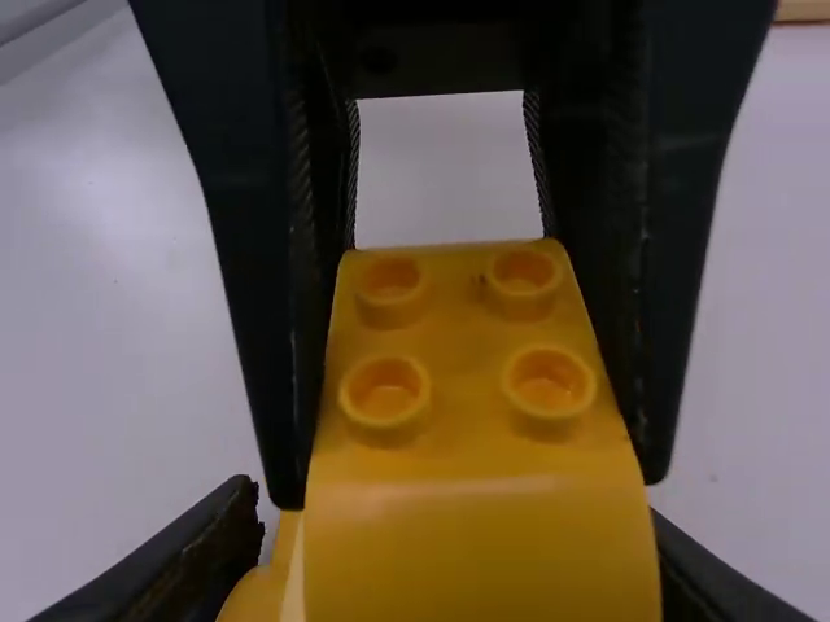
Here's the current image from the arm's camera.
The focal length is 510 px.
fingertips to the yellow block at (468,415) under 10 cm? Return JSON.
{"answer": true}
